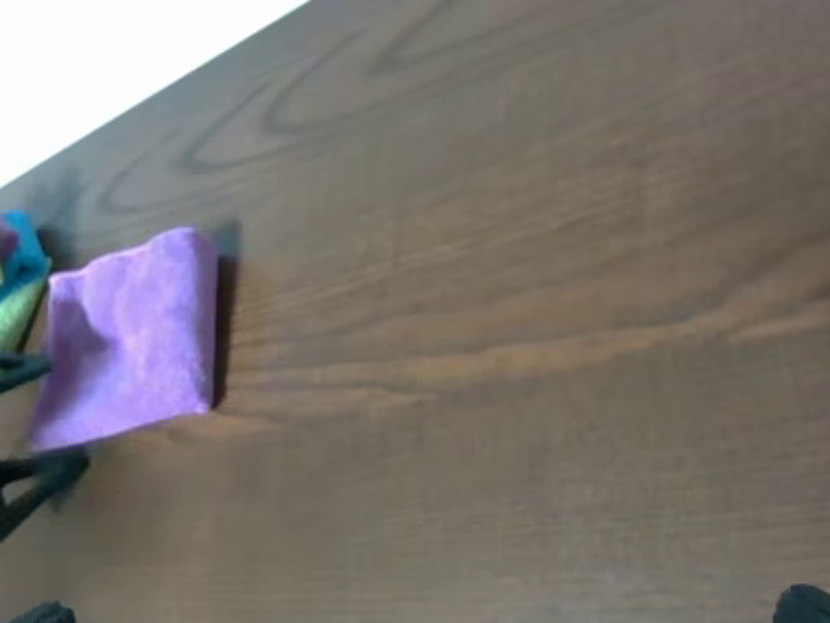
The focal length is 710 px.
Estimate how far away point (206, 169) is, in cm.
55.0
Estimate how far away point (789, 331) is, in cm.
27.2
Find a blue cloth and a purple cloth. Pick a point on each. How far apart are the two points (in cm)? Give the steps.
Blue cloth: pixel (27, 265), depth ≈ 62.8 cm
Purple cloth: pixel (127, 346), depth ≈ 47.2 cm
Gap across the image ≈ 17.4 cm
Depth gap = 62.8 - 47.2 = 15.6 cm
Total distance = √(gap across the image² + depth gap²) = √(17.4² + 15.6²) = 23.4 cm
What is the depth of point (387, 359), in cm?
38.2
